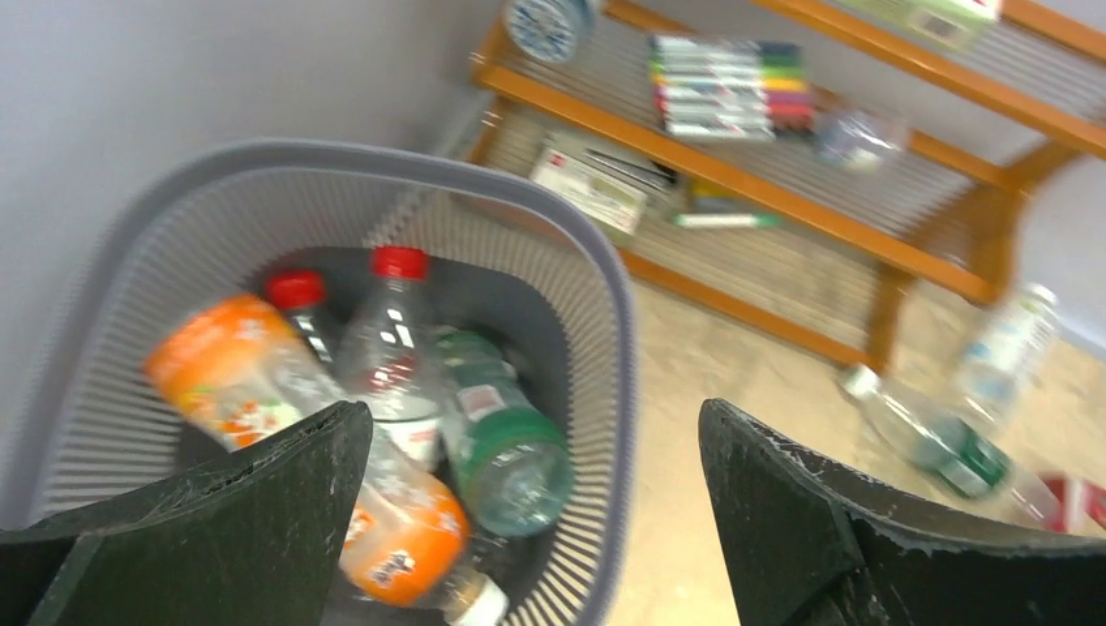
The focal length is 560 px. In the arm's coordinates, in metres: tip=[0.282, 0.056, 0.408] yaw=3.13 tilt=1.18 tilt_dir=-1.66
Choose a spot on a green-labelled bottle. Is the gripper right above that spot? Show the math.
Green-labelled bottle: at (505, 442)
Spot straight below the gripper: (490, 460)
Gap right in the picture ≈ 0.007 m
Gap up in the picture ≈ 0.009 m
Picture right, in the arm's axes = (cos(yaw), sin(yaw)) = (cos(3.13), sin(3.13)) = (-1.000, 0.012)
Picture up, in the arm's axes = (-sin(yaw), cos(yaw)) = (-0.012, -1.000)
Move = gap right × picture right + gap up × picture up = 0.007 × (-1.000, 0.012) + 0.009 × (-0.012, -1.000) = (-0.007, -0.009) m
Goal = tip + move = (0.282, 0.056) + (-0.007, -0.009) = (0.275, 0.047) m
Length of the move = √((-0.007)² + (-0.009)²) = 0.011 m
Lined up (within 0.02 m)? 0.011 < 0.02, so yes
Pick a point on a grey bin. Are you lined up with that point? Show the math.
Grey bin: at (274, 202)
Spot straight below the gripper: (490, 460)
Gap right in the picture ≈ -0.123 m
Gap up in the picture ≈ 0.131 m
Picture right, in the arm's axes = (cos(yaw), sin(yaw)) = (cos(3.13), sin(3.13)) = (-1.000, 0.012)
Picture up, in the arm's axes = (-sin(yaw), cos(yaw)) = (-0.012, -1.000)
Move = gap right × picture right + gap up × picture up = -0.123 × (-1.000, 0.012) + 0.131 × (-0.012, -1.000) = (0.121, -0.132) m
Goal = tip + move = (0.282, 0.056) + (0.121, -0.132) = (0.403, -0.076) m
Length of the move = √(0.121² + (-0.132)²) = 0.179 m
Lined up (within 0.02 m)? 0.179 ≥ 0.02, so no
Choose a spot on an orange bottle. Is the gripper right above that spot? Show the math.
Orange bottle: at (232, 368)
Spot straight below the gripper: (490, 460)
Gap right in the picture ≈ -0.125 m
Gap up in the picture ≈ 0.038 m
Picture right, in the arm's axes = (cos(yaw), sin(yaw)) = (cos(3.13), sin(3.13)) = (-1.000, 0.012)
Picture up, in the arm's axes = (-sin(yaw), cos(yaw)) = (-0.012, -1.000)
Move = gap right × picture right + gap up × picture up = -0.125 × (-1.000, 0.012) + 0.038 × (-0.012, -1.000) = (0.125, -0.040) m
Goal = tip + move = (0.282, 0.056) + (0.125, -0.040) = (0.407, 0.016) m
Length of the move = √(0.125² + (-0.040)²) = 0.131 m
Lined up (within 0.02 m)? 0.131 ≥ 0.02, so no
